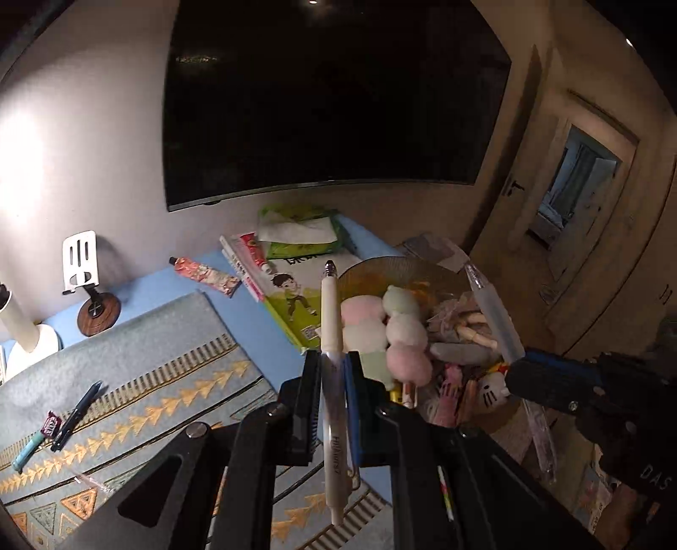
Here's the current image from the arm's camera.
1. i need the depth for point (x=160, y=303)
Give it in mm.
about 349 millimeters
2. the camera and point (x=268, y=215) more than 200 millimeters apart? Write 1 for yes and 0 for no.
1
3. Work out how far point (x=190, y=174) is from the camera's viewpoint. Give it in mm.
about 251 millimeters
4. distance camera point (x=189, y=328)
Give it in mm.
about 331 millimeters
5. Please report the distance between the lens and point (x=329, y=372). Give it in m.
about 0.119 meters
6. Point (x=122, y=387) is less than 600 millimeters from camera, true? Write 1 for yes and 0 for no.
1
